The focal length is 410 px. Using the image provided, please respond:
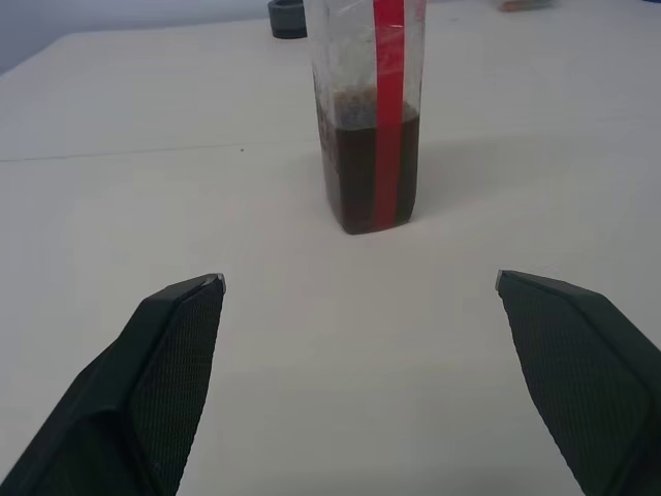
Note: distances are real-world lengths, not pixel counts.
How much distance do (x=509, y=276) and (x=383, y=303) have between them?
93 millimetres

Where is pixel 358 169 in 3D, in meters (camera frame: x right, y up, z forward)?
(0.013, 0.039, 0.197)

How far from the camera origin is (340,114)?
18.0 cm

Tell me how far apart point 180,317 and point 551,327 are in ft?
0.23

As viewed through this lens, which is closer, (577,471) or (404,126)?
(577,471)

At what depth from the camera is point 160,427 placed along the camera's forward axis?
2.55 inches

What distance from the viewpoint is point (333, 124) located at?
18.7 centimetres

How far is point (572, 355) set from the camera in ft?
0.24

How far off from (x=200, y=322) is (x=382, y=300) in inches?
4.55

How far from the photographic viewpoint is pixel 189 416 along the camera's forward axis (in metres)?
0.08

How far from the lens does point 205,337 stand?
0.09 meters

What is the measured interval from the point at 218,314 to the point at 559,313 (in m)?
0.07

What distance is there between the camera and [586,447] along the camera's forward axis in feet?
0.23

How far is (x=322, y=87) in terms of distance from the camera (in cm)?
18.5

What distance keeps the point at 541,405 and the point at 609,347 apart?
2.5cm

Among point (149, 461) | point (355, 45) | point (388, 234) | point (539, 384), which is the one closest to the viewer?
point (149, 461)

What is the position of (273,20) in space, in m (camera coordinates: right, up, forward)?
(-0.073, 0.285, 0.500)

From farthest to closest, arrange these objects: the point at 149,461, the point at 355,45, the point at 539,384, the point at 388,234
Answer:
the point at 388,234 > the point at 355,45 > the point at 539,384 > the point at 149,461

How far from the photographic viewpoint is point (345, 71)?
168 mm

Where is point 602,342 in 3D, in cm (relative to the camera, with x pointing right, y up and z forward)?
(4.4, -1.5, 6.6)

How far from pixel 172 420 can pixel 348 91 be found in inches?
5.75

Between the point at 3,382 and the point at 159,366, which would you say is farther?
the point at 3,382

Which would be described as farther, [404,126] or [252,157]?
[252,157]
